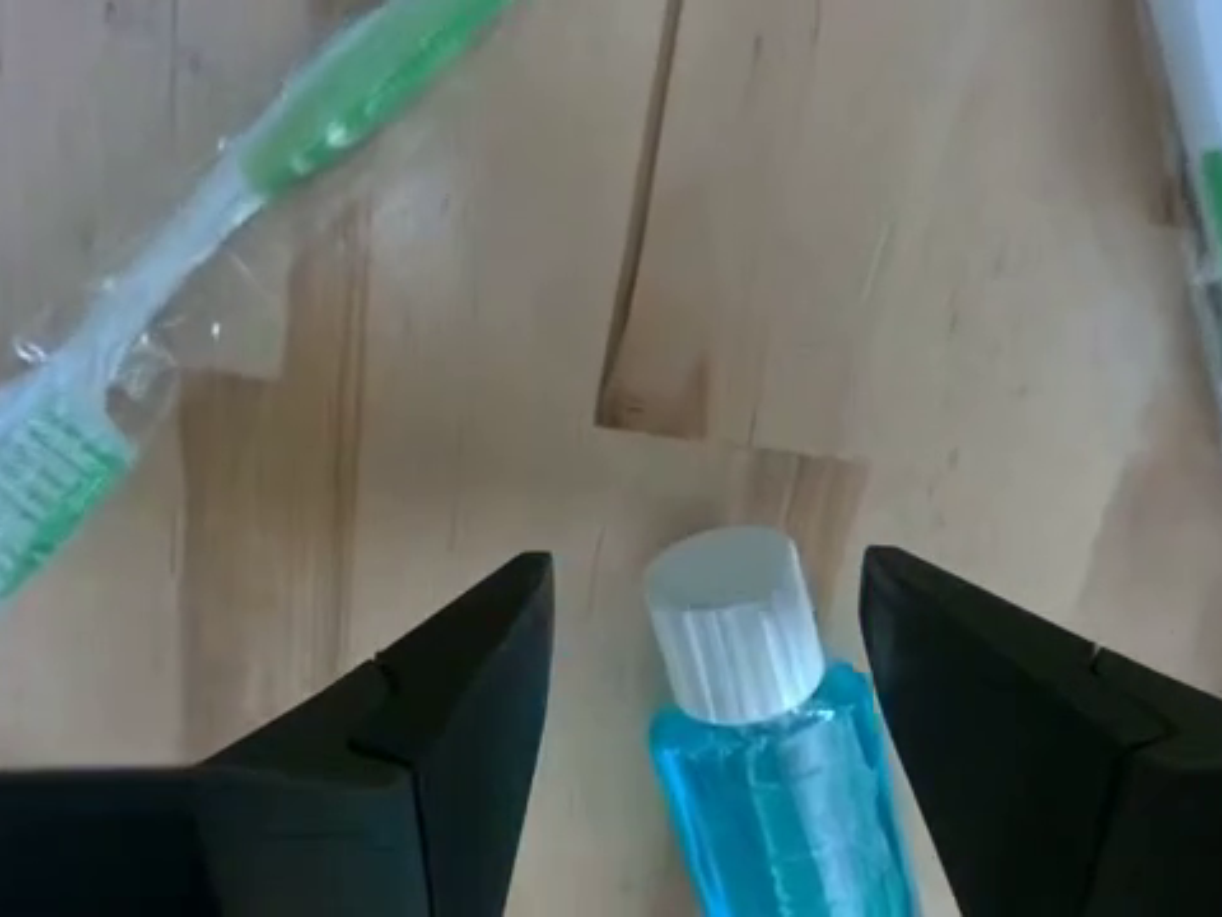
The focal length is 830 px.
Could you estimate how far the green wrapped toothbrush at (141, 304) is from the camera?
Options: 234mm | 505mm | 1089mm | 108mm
108mm
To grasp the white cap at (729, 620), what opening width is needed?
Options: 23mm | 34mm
23mm
